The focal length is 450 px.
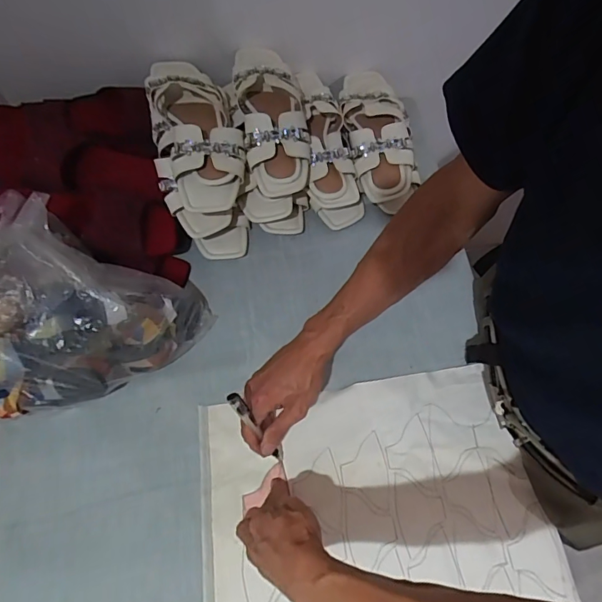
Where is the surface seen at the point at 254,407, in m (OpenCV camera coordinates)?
(-0.049, 0.118, 0.526)

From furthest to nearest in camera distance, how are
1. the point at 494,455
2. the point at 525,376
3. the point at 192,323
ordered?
1. the point at 192,323
2. the point at 494,455
3. the point at 525,376

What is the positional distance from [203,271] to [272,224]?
127mm

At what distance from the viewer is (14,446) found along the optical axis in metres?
0.63

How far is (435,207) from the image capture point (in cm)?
41.7

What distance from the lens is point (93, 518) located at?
0.60m

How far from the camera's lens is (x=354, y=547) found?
566 mm

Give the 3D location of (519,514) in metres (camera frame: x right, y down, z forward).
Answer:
(0.277, 0.266, 0.563)

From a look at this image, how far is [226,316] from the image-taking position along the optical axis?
2.219 ft

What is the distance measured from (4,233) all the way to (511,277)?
1.738 ft

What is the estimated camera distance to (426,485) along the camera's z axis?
1.921ft

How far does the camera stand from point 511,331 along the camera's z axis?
0.42 m

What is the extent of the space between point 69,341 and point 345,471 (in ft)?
1.22

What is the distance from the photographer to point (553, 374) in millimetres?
352

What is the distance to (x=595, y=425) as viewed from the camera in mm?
309

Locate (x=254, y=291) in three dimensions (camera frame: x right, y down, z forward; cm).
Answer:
(-6.7, -1.7, 68.9)

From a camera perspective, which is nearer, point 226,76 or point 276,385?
point 276,385

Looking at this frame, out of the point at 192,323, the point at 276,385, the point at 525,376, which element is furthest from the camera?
the point at 192,323

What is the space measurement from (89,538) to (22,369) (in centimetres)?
21.7

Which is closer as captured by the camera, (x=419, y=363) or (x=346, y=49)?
(x=419, y=363)

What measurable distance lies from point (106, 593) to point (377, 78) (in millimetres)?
818

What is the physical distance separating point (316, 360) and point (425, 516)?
0.25 metres
